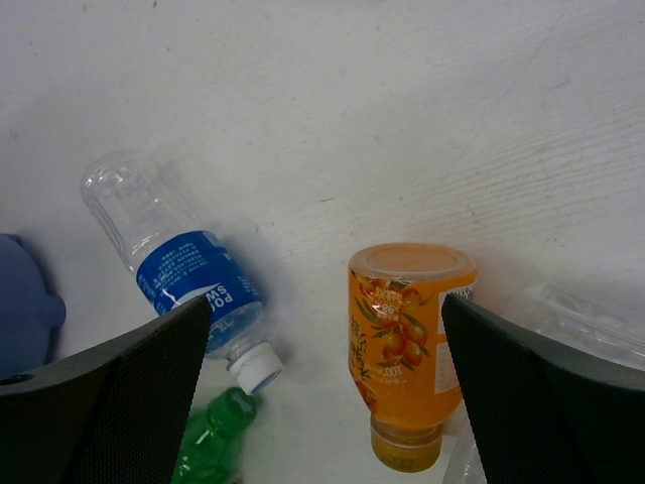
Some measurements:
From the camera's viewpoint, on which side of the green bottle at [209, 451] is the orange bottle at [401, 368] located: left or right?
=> Right
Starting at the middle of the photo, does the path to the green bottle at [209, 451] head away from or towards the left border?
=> Towards
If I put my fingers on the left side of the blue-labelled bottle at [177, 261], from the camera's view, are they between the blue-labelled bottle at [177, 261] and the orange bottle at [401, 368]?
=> No
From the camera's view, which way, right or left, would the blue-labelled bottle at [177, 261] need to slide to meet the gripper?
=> Right
